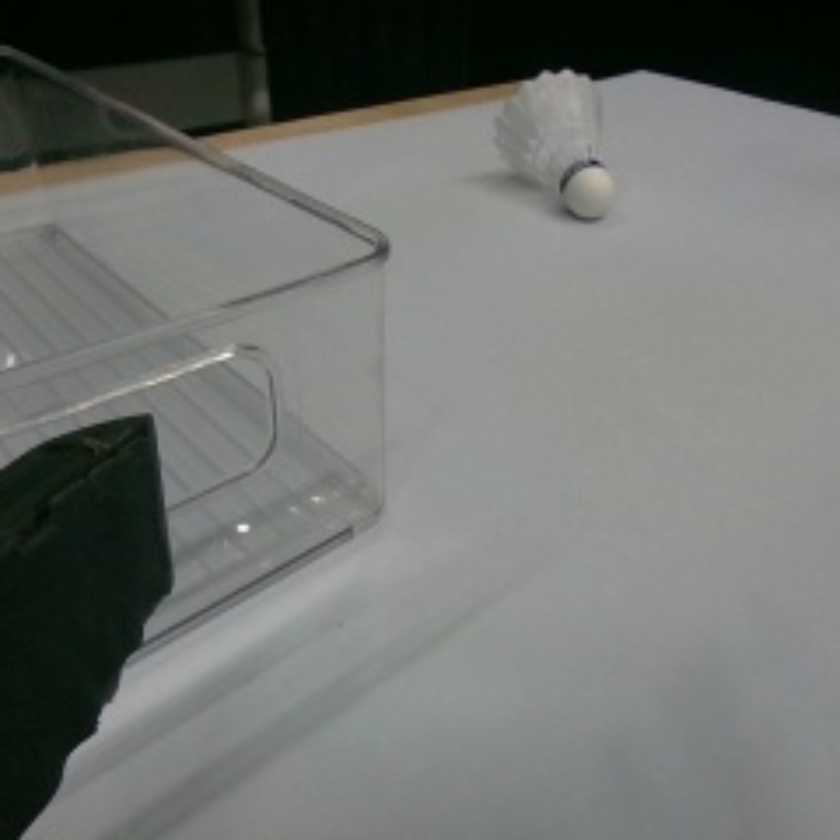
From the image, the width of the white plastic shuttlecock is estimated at 5.1 cm.
